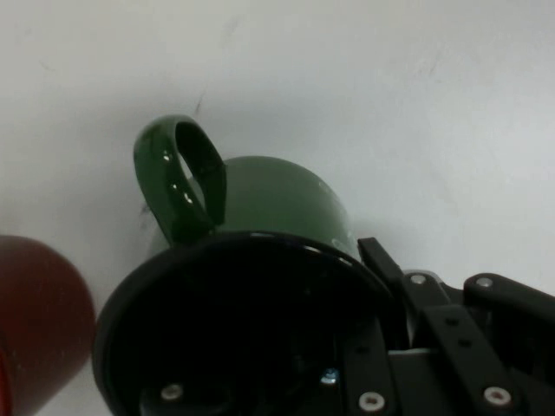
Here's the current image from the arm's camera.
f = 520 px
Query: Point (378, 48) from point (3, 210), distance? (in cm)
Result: 21.2 cm.
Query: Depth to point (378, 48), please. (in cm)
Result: 25.9 cm.
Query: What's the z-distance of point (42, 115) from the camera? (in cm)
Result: 27.5 cm.
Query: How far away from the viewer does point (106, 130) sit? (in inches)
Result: 10.7 in.
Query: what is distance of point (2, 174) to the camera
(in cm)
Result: 28.1 cm.
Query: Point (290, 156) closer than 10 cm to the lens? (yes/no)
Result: No.
